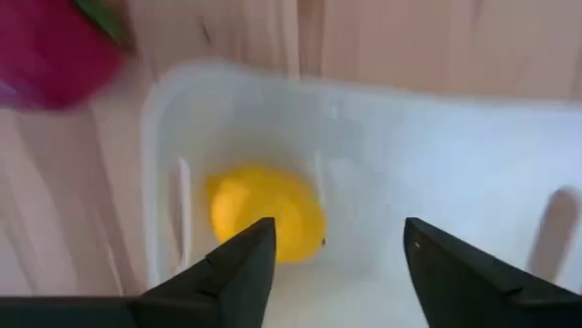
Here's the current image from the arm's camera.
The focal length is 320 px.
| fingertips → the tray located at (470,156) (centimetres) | 14.5 |
